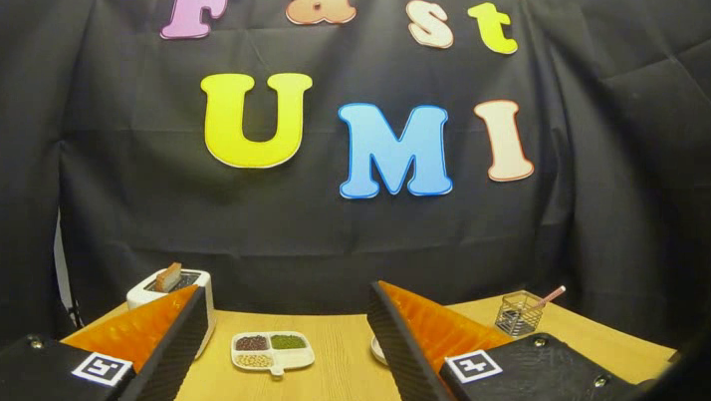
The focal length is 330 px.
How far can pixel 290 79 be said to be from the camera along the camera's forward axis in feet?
2.792

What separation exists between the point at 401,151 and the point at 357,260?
1.212 ft

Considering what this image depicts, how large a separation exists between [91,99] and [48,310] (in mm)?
751

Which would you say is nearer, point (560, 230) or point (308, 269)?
point (308, 269)

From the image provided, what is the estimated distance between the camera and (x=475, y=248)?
37.55 inches

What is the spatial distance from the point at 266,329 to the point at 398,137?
2.235 feet

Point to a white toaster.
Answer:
[170, 288]

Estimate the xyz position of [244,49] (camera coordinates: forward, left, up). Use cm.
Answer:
(82.3, 31.3, 50.8)

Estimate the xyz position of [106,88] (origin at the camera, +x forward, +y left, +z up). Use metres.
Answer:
(0.695, 0.720, 0.364)

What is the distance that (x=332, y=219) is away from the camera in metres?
0.868

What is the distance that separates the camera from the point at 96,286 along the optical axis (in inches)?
27.79

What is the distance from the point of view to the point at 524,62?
3.367 feet

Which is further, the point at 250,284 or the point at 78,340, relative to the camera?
the point at 250,284

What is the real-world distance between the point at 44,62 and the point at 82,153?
0.352 m

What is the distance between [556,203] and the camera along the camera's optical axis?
3.280 ft

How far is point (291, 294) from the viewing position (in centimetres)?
83.7

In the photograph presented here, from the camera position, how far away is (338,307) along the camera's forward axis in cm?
86.5

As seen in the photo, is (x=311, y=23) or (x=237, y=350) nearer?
(x=237, y=350)

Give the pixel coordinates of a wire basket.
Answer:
(519, 313)

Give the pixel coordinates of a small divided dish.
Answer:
[272,353]
